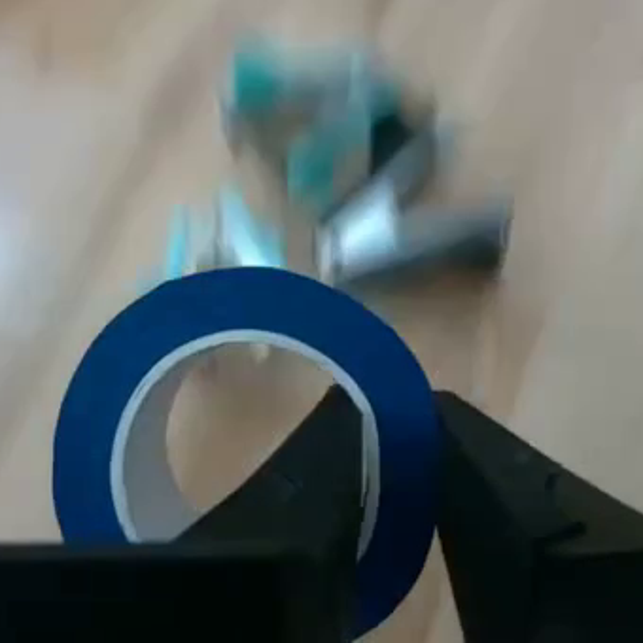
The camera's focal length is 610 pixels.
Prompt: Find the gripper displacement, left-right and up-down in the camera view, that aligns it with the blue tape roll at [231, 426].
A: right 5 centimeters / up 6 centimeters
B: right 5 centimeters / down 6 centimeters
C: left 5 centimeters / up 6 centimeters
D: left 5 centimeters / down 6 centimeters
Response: D: left 5 centimeters / down 6 centimeters

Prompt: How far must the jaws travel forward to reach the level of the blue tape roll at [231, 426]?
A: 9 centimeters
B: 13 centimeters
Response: A: 9 centimeters

